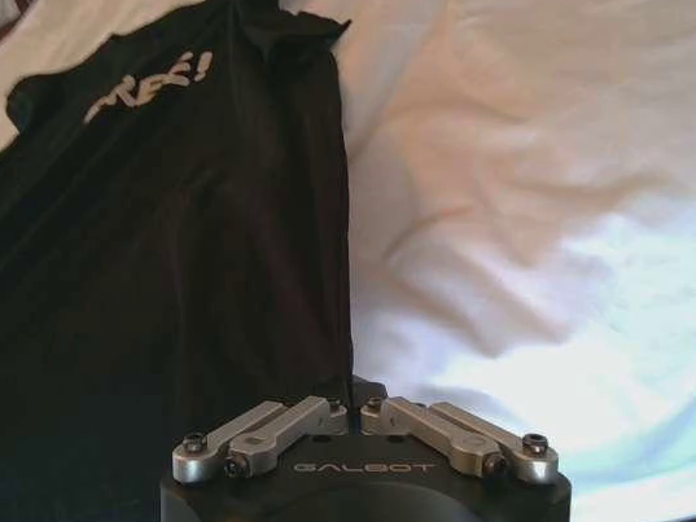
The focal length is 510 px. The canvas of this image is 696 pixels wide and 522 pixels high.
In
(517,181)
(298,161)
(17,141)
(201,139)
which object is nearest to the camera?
(517,181)

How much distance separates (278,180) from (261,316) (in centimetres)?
10.9

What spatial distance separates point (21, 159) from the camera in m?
0.572

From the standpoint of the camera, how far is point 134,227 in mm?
435

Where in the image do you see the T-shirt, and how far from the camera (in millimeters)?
[174, 246], 379 millimeters

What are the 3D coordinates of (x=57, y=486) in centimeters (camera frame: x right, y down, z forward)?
(-18.1, 14.1, 30.2)

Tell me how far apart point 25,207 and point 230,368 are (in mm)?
344

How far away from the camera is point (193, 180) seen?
42.0cm

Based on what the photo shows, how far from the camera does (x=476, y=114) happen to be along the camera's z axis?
0.363 meters

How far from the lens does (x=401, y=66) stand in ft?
1.459

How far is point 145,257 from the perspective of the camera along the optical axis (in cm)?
40.2

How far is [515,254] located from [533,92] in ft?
0.409

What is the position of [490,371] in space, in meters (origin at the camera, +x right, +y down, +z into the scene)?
(0.080, 0.062, 0.289)

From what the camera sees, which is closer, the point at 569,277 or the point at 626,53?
the point at 569,277

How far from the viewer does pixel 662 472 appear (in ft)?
1.159

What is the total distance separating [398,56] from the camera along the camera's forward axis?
452mm

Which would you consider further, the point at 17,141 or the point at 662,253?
the point at 17,141

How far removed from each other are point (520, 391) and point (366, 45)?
1.102ft
